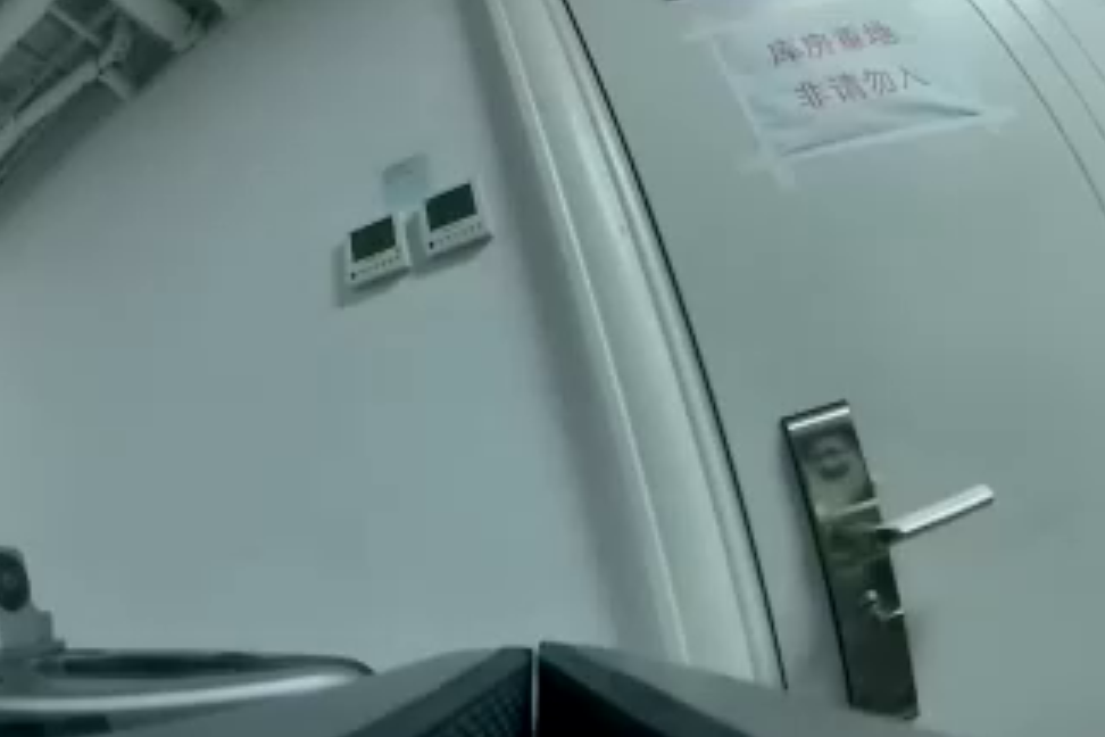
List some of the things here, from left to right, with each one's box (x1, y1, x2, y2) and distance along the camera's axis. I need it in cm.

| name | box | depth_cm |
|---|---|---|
| white wall thermostat | [341, 215, 409, 290] | 61.8 |
| white wall thermostat | [416, 184, 491, 259] | 59.7 |

